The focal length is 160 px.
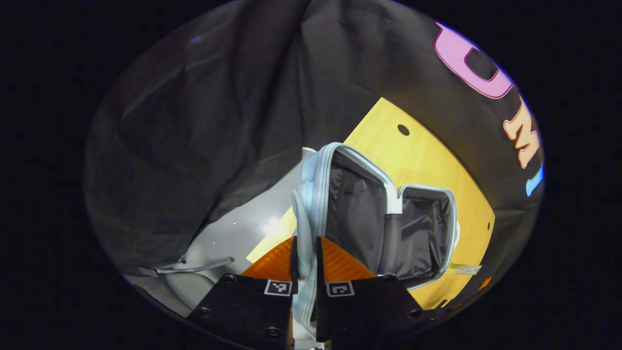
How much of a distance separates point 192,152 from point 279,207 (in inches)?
24.82

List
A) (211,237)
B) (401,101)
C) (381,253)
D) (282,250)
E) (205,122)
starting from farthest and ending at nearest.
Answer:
1. (211,237)
2. (401,101)
3. (205,122)
4. (381,253)
5. (282,250)

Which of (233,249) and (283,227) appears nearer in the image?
(283,227)

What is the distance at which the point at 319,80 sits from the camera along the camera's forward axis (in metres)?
0.553

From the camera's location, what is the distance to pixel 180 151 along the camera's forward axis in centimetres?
33.4

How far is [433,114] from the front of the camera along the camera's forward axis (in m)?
0.405

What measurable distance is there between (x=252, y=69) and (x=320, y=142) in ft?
2.305

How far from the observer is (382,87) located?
469mm

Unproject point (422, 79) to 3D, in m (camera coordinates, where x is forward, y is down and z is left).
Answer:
(0.316, -0.369, -0.372)

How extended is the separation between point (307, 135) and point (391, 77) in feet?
2.180

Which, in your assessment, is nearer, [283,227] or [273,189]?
[283,227]

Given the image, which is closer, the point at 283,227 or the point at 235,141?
the point at 283,227

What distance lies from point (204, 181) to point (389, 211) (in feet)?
2.078

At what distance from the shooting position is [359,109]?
0.642m

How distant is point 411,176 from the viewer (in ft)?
1.284

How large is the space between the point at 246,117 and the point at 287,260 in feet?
1.787

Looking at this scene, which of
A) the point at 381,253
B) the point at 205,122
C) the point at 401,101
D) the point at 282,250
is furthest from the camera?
the point at 401,101

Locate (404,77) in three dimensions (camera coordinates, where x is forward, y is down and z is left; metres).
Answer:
(0.358, -0.395, -0.325)

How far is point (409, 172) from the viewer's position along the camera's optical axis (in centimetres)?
39.5

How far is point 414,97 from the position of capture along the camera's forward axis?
41.1 centimetres

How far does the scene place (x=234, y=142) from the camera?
20.81 inches

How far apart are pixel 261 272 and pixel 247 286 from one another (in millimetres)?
18

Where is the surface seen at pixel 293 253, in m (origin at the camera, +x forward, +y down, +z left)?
(0.102, 0.064, 0.013)
